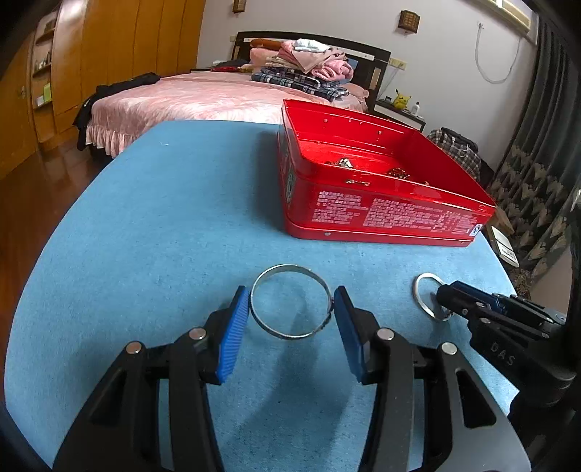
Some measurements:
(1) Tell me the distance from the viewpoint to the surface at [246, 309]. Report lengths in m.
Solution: 0.110 m
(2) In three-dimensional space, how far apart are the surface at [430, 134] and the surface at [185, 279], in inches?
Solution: 88.1 in
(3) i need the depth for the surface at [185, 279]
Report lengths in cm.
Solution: 13.6 cm
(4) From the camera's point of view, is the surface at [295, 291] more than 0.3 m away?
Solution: No
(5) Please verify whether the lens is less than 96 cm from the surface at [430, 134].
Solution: No
